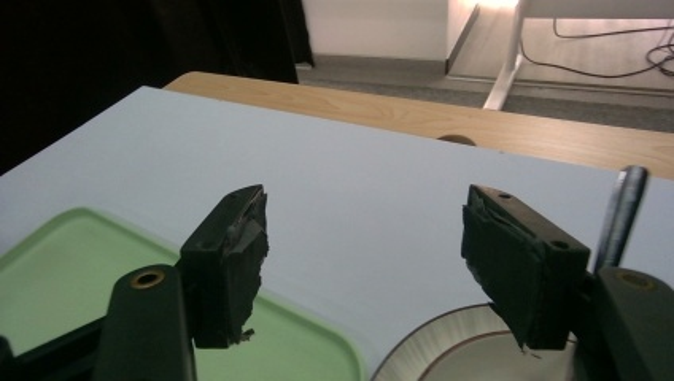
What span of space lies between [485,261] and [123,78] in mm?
1483

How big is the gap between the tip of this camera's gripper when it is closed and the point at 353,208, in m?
0.21

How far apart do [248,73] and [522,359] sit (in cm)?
157.1

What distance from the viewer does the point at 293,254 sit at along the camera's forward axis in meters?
0.30

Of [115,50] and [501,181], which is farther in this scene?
[115,50]

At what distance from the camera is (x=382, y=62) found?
1.80 m

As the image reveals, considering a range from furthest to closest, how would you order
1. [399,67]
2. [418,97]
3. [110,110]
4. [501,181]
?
[399,67], [418,97], [110,110], [501,181]

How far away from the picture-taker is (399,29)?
5.449 feet

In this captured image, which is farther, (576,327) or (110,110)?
(110,110)

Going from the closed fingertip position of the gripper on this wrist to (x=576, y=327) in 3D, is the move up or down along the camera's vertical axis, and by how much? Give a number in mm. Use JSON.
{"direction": "down", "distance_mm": 21}

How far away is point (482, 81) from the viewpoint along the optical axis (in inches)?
63.33

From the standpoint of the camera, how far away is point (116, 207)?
0.39m

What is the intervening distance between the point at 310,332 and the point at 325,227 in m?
0.10

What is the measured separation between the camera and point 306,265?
0.29 meters

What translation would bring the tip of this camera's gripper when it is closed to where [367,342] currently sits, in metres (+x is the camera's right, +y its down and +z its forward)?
(0.013, 0.099, 0.127)

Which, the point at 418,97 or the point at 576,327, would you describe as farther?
the point at 418,97

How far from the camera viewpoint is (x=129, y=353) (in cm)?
5.0

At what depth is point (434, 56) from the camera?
1.67 m

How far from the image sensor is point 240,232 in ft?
0.27

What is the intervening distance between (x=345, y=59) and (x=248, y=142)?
1.61 meters

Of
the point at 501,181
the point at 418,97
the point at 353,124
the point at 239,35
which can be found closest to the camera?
the point at 501,181

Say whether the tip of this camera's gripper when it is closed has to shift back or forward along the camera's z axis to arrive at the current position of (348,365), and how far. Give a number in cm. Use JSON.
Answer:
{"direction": "forward", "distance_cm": 11.2}

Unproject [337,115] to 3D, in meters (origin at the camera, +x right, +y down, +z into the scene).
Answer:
(0.002, -0.105, 0.483)

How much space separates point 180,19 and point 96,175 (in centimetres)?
119.2

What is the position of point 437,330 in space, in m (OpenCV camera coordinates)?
(0.061, 0.084, 0.206)

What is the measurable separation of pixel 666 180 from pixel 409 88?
1474 millimetres

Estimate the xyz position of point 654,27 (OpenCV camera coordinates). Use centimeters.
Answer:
(154.5, -79.1, 167.6)
